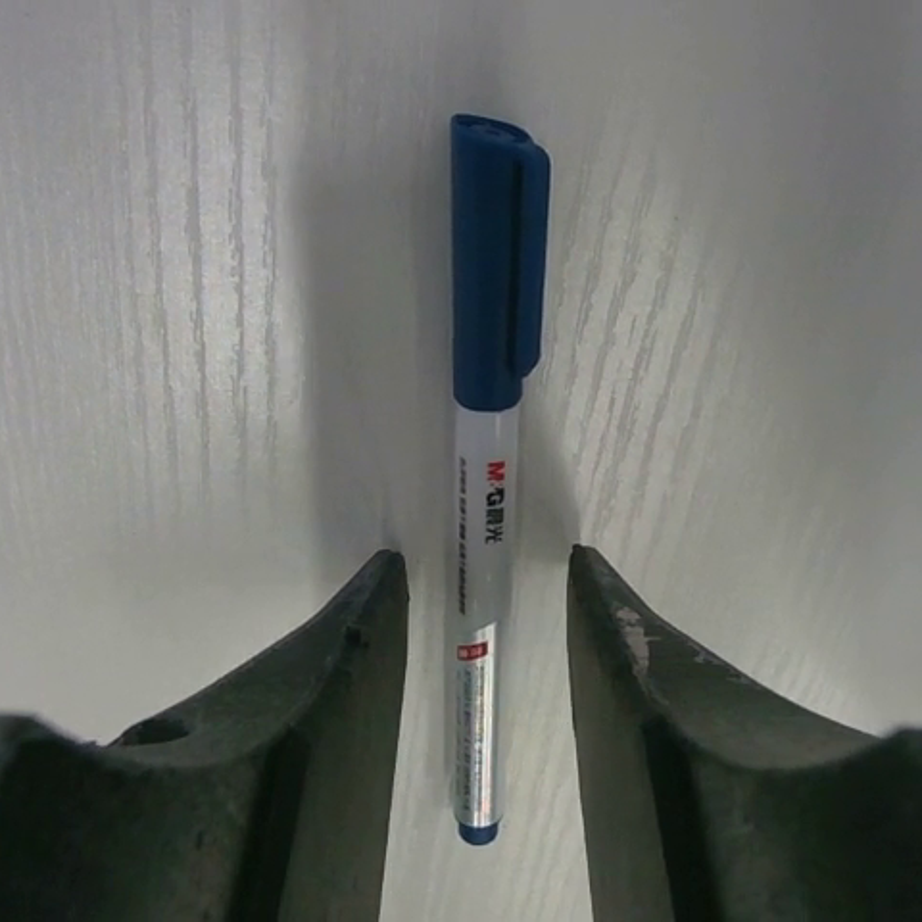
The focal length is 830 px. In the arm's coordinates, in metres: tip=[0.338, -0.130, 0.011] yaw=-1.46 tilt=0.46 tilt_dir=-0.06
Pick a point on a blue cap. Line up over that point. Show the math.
Blue cap: at (502, 164)
Spot straight below the gripper: (484, 567)
Offset right in the picture ≈ 0.002 m
Offset up in the picture ≈ 0.069 m
Picture right, in the arm's axes = (cos(yaw), sin(yaw)) = (cos(-1.46), sin(-1.46)) = (0.111, -0.994)
Picture up, in the arm's axes = (-sin(yaw), cos(yaw)) = (0.994, 0.111)
Move = offset right × picture right + offset up × picture up = 0.002 × (0.111, -0.994) + 0.069 × (0.994, 0.111) = (0.069, 0.006) m
Goal = tip + move = (0.338, -0.130) + (0.069, 0.006) = (0.407, -0.124) m
Length of the move = √(0.069² + 0.006²) = 0.069 m
Lined up to begin with (within 0.02 m)? 0.069 ≥ 0.02, so no
